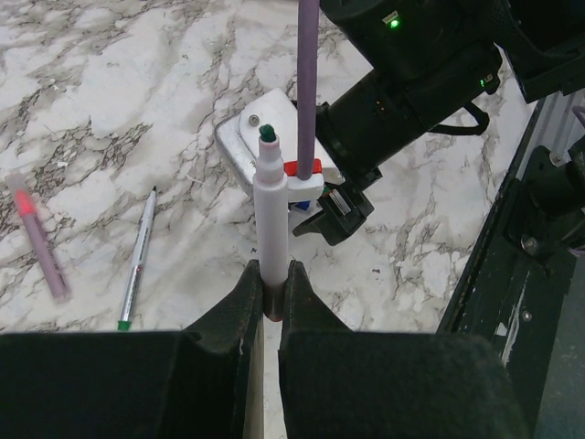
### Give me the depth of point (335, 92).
468 mm.

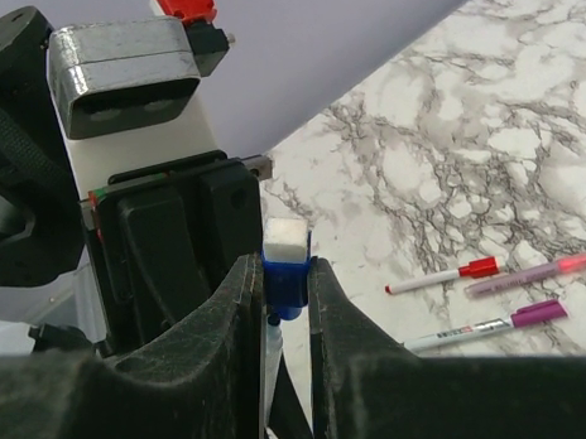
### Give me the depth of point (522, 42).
601 mm.

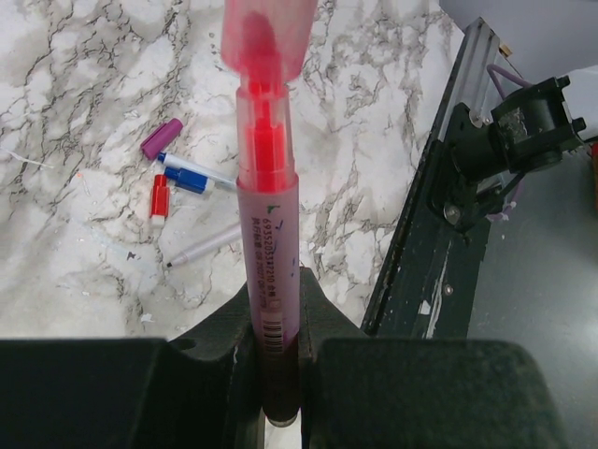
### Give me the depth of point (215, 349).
70 mm.

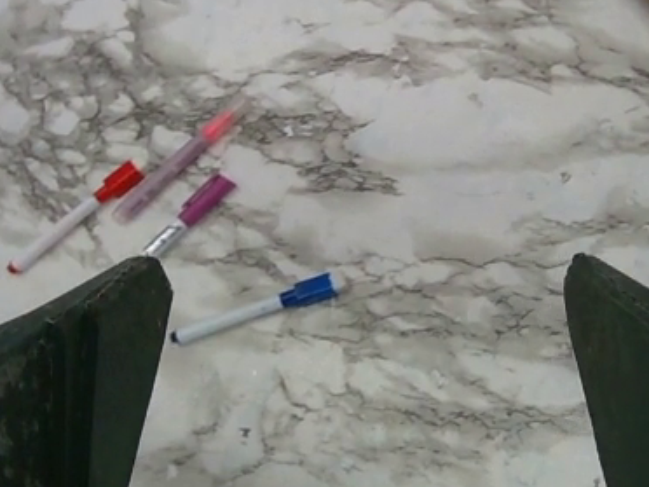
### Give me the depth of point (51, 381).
105 mm.

